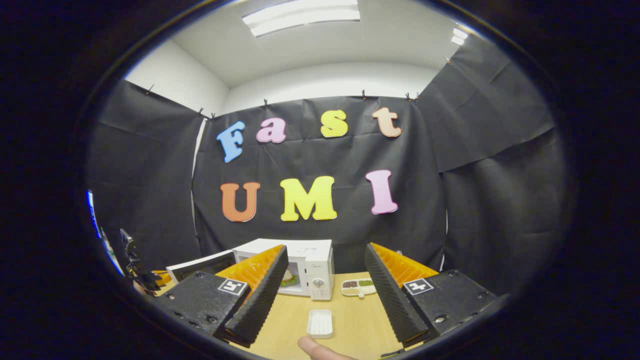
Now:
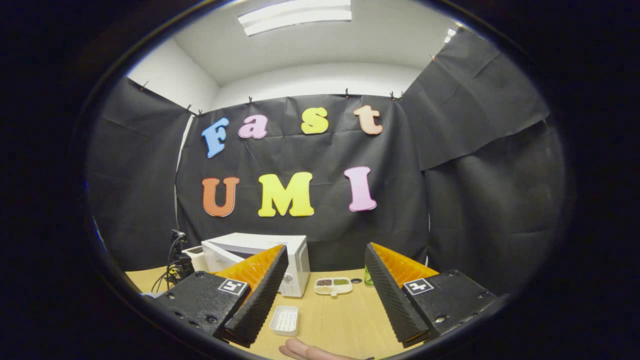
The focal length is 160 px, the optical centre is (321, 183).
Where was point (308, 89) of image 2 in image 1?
[323, 90]
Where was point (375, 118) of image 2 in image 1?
[393, 120]
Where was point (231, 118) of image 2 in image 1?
[247, 122]
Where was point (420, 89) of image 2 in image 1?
[437, 91]
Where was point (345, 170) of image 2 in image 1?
[366, 174]
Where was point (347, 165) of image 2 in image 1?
[368, 168]
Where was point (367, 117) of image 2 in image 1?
[385, 120]
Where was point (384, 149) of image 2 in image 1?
[404, 151]
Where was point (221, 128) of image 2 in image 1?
[237, 132]
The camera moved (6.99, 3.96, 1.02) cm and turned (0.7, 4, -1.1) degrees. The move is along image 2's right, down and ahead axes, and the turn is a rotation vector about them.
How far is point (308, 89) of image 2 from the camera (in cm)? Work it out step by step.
Same point in image 1: (323, 90)
Lens distortion: too large to triangulate
Depth ≈ 138.1 cm
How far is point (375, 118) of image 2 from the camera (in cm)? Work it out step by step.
Same point in image 1: (393, 120)
Lens distortion: too large to triangulate
Depth ≈ 101.7 cm
